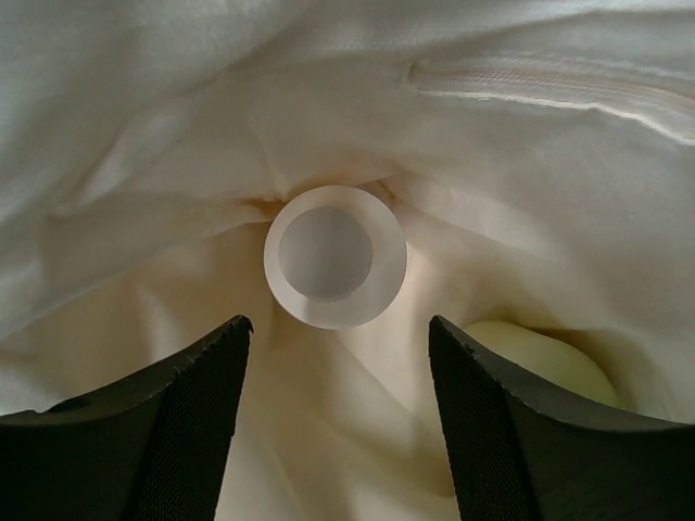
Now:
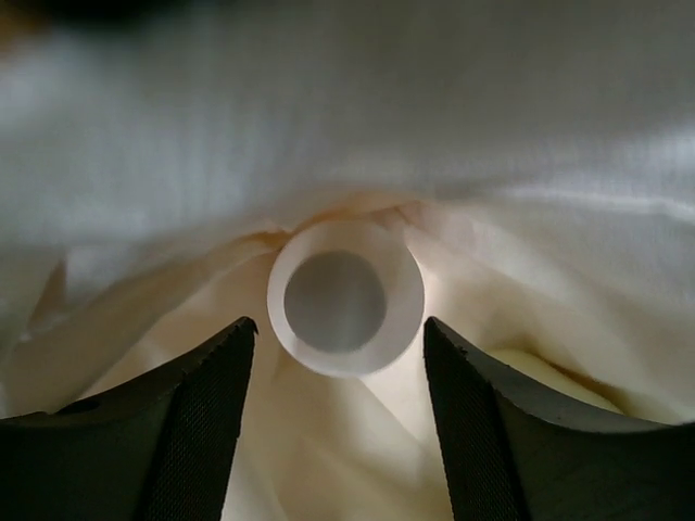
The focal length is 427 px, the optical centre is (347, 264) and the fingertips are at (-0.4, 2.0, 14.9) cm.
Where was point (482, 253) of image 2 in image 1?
[467, 220]
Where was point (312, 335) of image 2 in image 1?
[304, 286]
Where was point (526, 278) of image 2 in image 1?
[509, 242]
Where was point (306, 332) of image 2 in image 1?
[300, 284]
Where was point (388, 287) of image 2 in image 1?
[375, 246]
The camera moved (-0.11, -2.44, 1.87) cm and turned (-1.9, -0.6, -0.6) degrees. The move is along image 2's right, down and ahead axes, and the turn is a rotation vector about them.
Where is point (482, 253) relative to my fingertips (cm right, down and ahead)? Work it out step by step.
Same point in image 1: (467, 220)
Lens distortion: small
With the camera's turn undone = (467, 220) rotated by (1.9, 0.6, 0.6) degrees = (473, 207)
Disparity in y = 207 − 253 = -46 px
Pixels from centre = 207 − 264 = -57 px
Depth = (focal length × move down − pixels from centre × move ahead) ÷ disparity = (427 × (-2.44) − (-57) × 1.87) ÷ (-46) = (-1041.88 − (-106.59)) ÷ (-46) = -935.29 ÷ (-46) = 20.3 cm
Right of the camera = (x − centre x) × depth ÷ focal length = (482 − 347) × 20.3 ÷ 427 = 6.4 cm
Down from the camera = (y − centre y) × depth ÷ focal length = (253 − 264) × 20.3 ÷ 427 = -0.5 cm
Offset = (right, down, depth) − fingertips = (6.4, -0.5, 20.3) − (-0.4, 2.0, 14.9) = (6.8, -2.5, 5.4) cm
Between the fingers? no
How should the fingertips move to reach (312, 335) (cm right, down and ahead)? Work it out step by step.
Same point in image 1: (304, 286)
Lens distortion: small
With the camera's turn undone = (304, 286) rotated by (1.9, 0.6, 0.6) degrees = (308, 271)
Disparity in y = 271 − 335 = -64 px
Pixels from centre = 271 − 264 = 7 px
Depth = (focal length × move down − pixels from centre × move ahead) ÷ disparity = (427 × (-2.44) − 7 × 1.87) ÷ (-64) = (-1041.88 − 13.09) ÷ (-64) = -1054.97 ÷ (-64) = 16.5 cm
Right of the camera = (x − centre x) × depth ÷ focal length = (312 − 347) × 16.5 ÷ 427 = -1.4 cm
Down from the camera = (y − centre y) × depth ÷ focal length = (335 − 264) × 16.5 ÷ 427 = 2.7 cm
Offset = (right, down, depth) − fingertips = (-1.4, 2.7, 16.5) − (-0.4, 2.0, 14.9) = (-1.0, 0.7, 1.6) cm
Between the fingers? maybe
